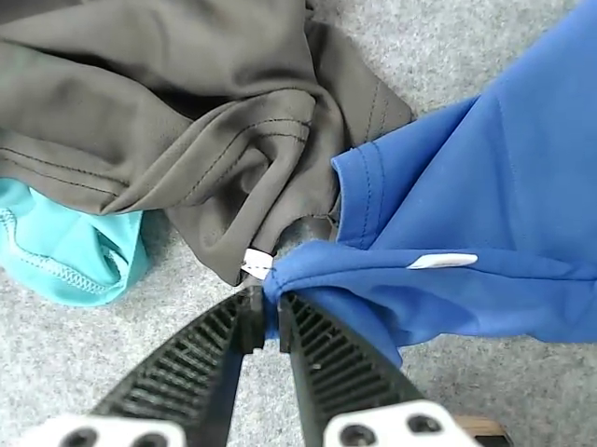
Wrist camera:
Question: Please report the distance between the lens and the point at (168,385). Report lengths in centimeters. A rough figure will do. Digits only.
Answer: 9

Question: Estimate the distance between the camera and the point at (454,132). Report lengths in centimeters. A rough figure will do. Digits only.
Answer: 16

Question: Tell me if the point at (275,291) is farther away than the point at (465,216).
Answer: No.

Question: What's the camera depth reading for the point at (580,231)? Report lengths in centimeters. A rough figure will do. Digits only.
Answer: 16

